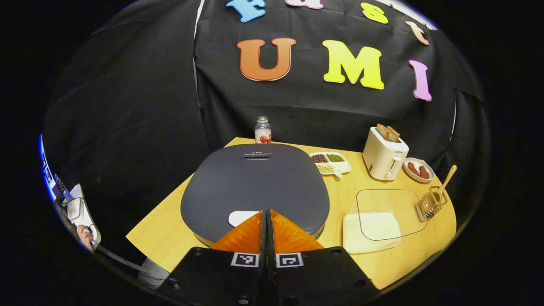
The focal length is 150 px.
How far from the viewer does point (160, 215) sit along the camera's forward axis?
11.34 inches

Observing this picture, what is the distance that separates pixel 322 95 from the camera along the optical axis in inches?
25.35

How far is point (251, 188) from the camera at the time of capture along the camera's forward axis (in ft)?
0.63

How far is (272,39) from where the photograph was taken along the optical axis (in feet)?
1.75

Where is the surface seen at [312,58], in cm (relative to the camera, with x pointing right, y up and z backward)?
(18.9, 49.8, -55.9)

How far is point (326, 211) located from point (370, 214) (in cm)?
26.7

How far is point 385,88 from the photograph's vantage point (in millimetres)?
532

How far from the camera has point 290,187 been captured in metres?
0.19

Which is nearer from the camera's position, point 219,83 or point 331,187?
point 331,187

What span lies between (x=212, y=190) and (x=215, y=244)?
4.60 inches

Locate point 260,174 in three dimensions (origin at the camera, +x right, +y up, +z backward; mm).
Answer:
(-17, -35, -218)

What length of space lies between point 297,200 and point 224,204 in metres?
0.09

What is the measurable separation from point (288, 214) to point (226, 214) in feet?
0.23

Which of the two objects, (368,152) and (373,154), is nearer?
(373,154)

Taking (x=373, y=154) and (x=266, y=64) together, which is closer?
(x=373, y=154)

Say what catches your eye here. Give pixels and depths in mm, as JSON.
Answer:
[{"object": "rice cooker", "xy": [254, 189], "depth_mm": 191}, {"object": "pale button", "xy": [241, 217], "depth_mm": 151}]

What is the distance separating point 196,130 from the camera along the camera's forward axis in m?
0.83

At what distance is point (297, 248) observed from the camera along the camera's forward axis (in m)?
0.08
